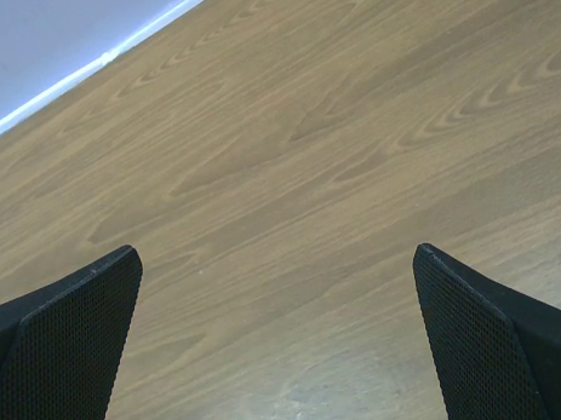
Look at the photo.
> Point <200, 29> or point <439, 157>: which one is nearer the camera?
Point <439, 157>
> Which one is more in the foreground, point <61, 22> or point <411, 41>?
Point <411, 41>
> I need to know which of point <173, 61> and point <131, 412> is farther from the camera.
Point <173, 61>
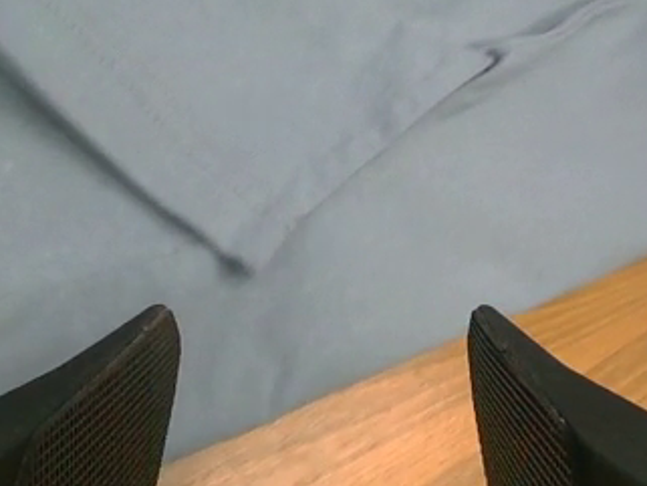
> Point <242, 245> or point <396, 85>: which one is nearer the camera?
Point <242, 245>
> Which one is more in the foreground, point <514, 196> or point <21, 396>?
Point <21, 396>
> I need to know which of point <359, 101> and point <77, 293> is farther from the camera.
Point <359, 101>
